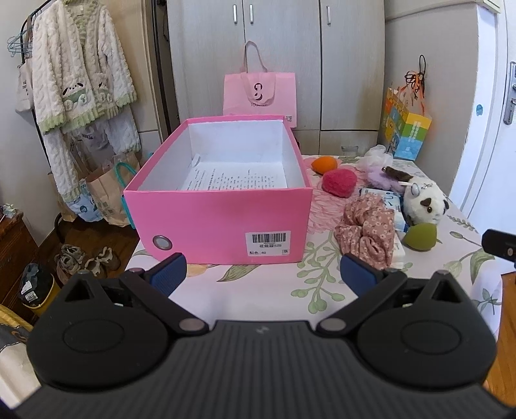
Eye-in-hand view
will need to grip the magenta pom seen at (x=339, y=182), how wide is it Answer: 6.1 cm
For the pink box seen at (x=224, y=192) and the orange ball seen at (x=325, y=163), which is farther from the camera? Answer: the orange ball
